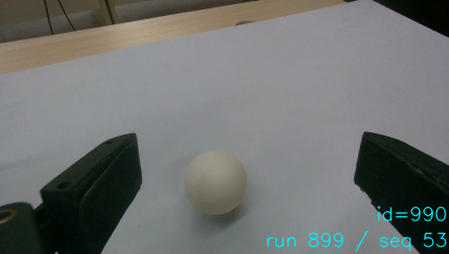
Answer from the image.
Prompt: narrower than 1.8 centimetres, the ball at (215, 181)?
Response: no

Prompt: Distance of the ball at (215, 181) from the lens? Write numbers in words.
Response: thirteen centimetres

